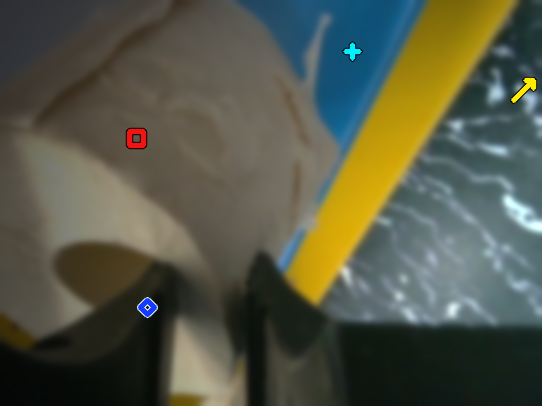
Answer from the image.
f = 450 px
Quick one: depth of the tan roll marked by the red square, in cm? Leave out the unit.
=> 10.3
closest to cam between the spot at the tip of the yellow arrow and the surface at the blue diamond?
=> surface at the blue diamond
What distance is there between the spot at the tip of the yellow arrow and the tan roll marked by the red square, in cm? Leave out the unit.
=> 27.9
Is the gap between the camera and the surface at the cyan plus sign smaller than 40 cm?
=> Yes
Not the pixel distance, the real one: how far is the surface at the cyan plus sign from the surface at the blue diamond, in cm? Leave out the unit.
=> 15.7
